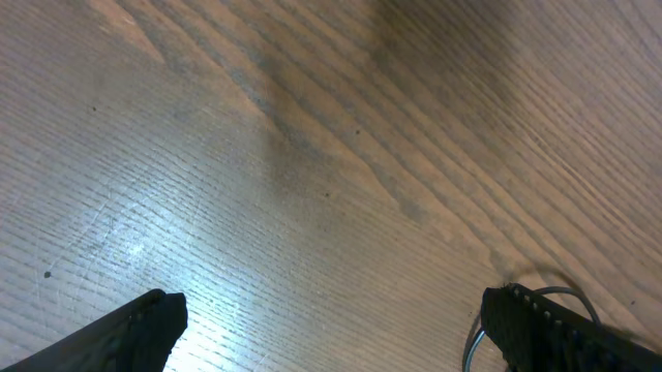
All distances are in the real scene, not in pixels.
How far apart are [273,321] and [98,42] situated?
0.615ft

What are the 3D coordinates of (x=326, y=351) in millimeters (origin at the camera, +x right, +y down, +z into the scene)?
(-5, 113, 229)

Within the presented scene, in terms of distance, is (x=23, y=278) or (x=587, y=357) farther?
(x=23, y=278)

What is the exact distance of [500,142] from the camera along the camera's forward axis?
0.743ft

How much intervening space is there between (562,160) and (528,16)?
10.2 centimetres

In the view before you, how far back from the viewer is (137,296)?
0.198 meters

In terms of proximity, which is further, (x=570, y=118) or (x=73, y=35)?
(x=570, y=118)

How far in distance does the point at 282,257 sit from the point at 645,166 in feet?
0.921

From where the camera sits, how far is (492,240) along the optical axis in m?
0.239

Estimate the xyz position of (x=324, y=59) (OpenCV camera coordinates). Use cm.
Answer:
(-0.6, -7.4, 19.5)

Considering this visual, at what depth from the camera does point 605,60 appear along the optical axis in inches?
9.11

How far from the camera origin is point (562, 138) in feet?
0.773

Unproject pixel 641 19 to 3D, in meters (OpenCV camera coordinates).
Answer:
(0.213, -0.116, 0.231)

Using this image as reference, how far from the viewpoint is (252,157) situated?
0.197 metres

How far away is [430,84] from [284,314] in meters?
0.174

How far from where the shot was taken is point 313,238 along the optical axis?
0.213m

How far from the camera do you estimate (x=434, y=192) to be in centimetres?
22.4

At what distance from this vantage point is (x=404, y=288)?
232 millimetres

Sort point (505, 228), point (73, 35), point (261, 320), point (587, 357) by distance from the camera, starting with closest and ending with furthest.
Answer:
point (587, 357) < point (73, 35) < point (261, 320) < point (505, 228)

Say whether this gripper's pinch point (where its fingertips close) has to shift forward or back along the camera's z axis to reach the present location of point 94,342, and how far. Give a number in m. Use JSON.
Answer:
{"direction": "back", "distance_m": 0.030}

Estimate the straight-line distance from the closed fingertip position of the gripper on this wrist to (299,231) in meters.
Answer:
0.117

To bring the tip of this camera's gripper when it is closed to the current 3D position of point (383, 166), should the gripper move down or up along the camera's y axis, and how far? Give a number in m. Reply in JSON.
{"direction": "up", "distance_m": 0.046}

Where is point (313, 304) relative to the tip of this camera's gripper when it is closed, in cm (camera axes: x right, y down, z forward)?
(-1.2, 4.4, 12.5)

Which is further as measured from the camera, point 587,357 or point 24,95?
point 24,95

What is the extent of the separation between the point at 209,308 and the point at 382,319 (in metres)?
0.115

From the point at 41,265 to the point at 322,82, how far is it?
188 millimetres

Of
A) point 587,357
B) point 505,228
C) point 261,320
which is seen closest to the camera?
point 587,357
